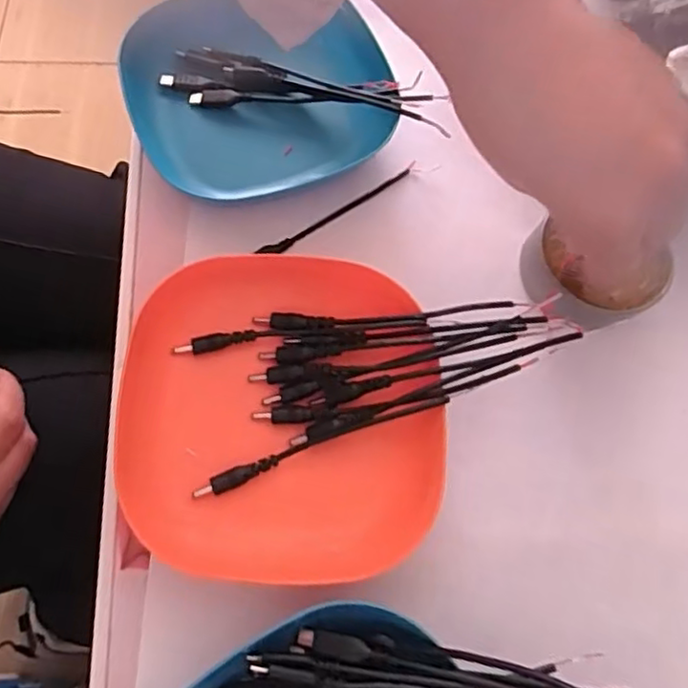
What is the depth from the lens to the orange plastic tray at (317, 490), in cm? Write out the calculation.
Edges: (113, 425), (445, 423)
True span parallel to the image plane: about 15.0 cm
Span in the image = sqrt((445 - 113)^2 + (425 - 423)^2) = 332 px
Focal length: about 660 px
Depth = focal length * true span / span in the image = 660 * 15.0 / 332 = 29.8 cm
